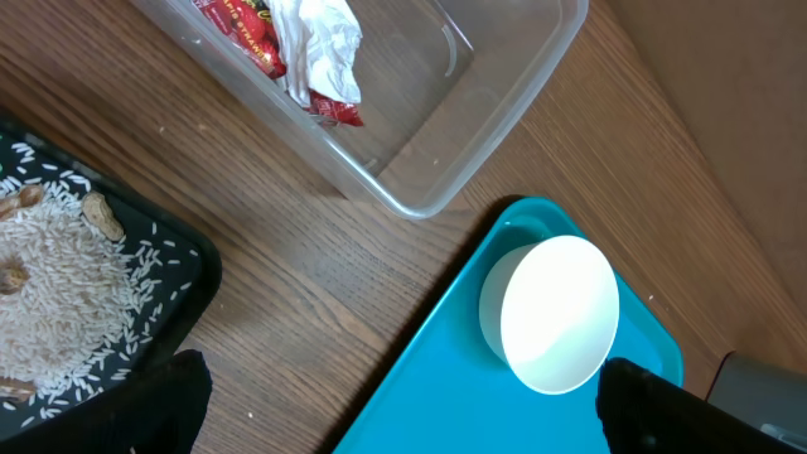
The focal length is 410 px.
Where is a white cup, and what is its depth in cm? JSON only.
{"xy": [550, 291], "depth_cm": 34.3}
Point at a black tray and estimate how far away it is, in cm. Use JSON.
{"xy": [139, 213], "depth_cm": 22.8}
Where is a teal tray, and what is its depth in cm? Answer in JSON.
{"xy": [452, 404], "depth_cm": 32.5}
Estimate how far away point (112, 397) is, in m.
0.068
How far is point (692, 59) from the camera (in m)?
0.385
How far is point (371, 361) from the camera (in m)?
0.295
